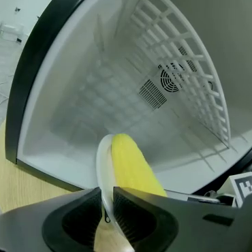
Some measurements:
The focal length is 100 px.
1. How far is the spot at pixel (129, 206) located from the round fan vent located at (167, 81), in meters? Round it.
I get 0.29m.
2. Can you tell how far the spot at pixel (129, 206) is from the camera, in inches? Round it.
Close to 3in.
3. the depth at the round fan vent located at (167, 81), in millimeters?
The round fan vent located at (167, 81) sits about 271mm away.
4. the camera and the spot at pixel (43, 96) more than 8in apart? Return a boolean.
false
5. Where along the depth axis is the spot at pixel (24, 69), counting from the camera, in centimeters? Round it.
6cm from the camera.
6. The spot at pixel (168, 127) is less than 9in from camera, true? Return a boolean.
false
